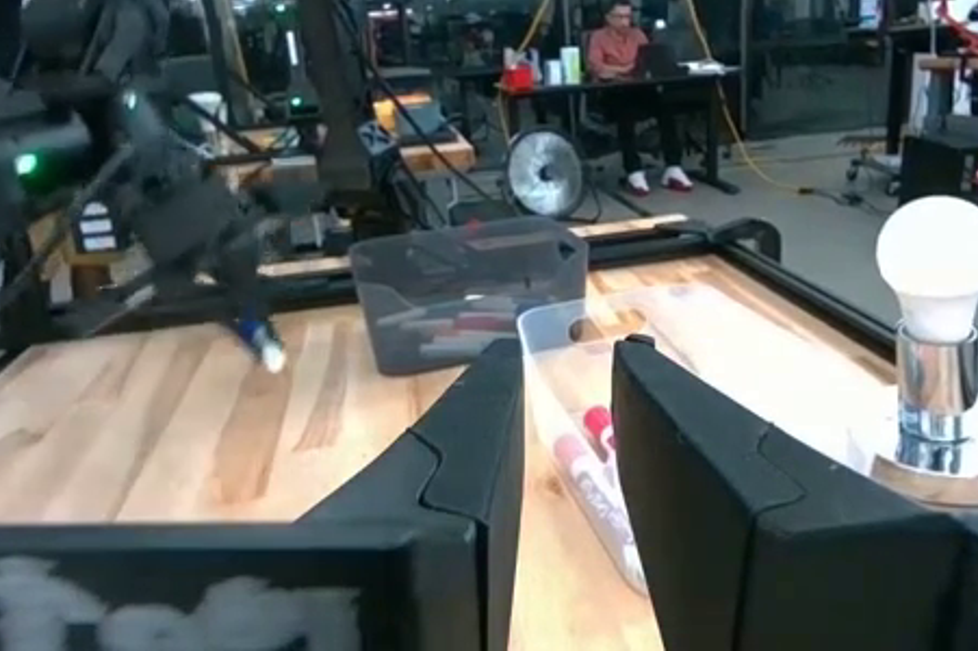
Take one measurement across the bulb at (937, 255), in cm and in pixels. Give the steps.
True size ≈ 7.1 cm
Edge pixels: (904, 324), (965, 201)
Size in pixels = sqrt((965 - 904)^2 + (324 - 201)^2) = 137 px
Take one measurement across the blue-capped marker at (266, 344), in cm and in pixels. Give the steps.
True size ≈ 4.3 cm
Edge pixels: (244, 319), (283, 364)
Size in pixels = sqrt((283 - 244)^2 + (364 - 319)^2) = 60 px
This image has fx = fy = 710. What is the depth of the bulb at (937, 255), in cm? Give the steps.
Distance = focal length * true size / size in pixels = 710 * 7.1 / 137 = 36.8 cm
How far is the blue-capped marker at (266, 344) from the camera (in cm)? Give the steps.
Distance = focal length * true size / size in pixels = 710 * 4.3 / 60 = 50.9 cm
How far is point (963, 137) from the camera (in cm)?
313.8
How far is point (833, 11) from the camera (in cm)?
426.6
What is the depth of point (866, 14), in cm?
408.6
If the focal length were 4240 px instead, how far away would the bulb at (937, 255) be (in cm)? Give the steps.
Distance = focal length * true size / size in pixels = 4240 * 7.1 / 137 = 219.7 cm
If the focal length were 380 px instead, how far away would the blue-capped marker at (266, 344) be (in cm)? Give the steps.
Distance = focal length * true size / size in pixels = 380 * 4.3 / 60 = 27.2 cm
